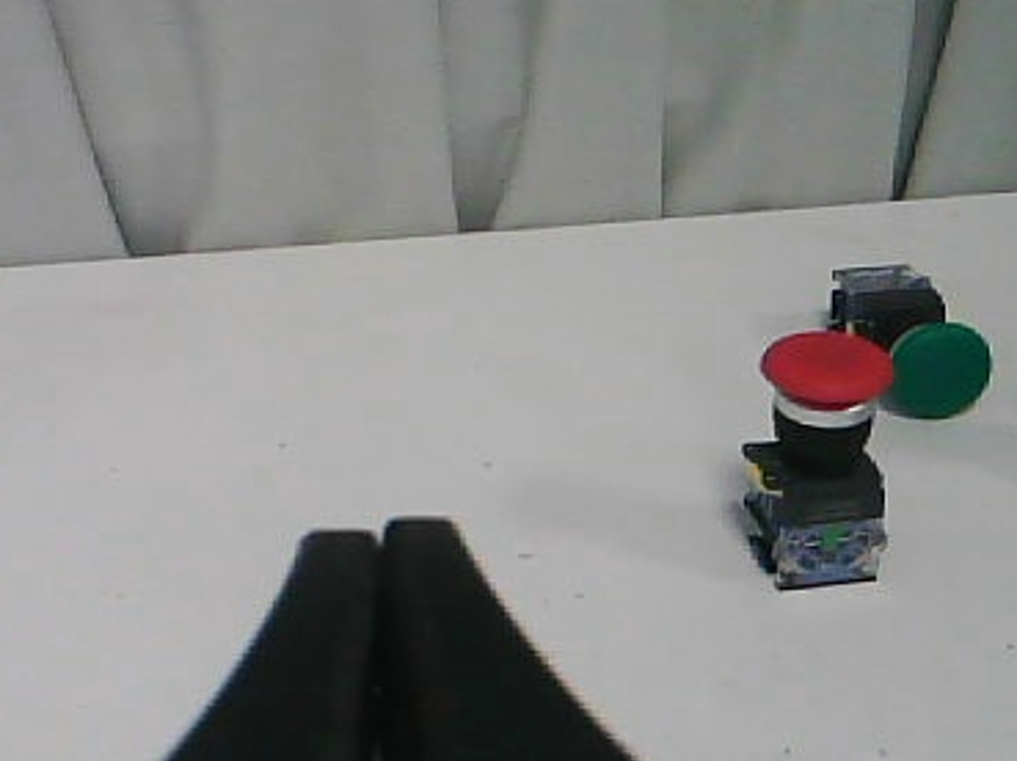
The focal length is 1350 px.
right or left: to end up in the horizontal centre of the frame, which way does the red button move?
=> Left.
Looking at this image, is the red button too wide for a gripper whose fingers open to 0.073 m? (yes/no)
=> No.
